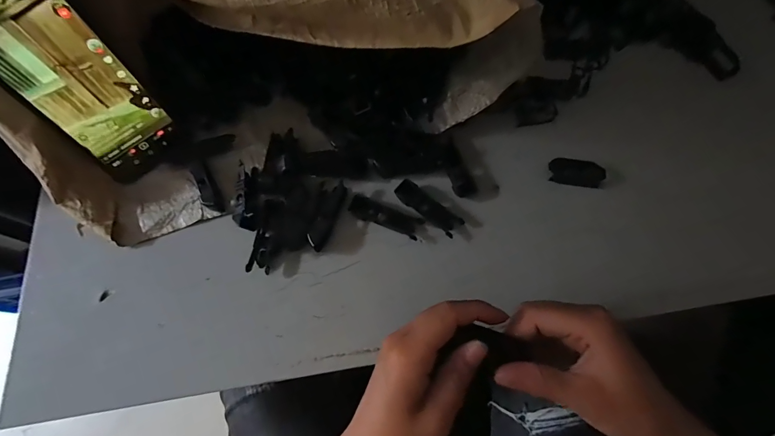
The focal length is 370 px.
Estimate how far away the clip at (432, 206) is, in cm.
33.8
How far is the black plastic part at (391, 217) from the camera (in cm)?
33.7
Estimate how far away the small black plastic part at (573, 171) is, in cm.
34.9
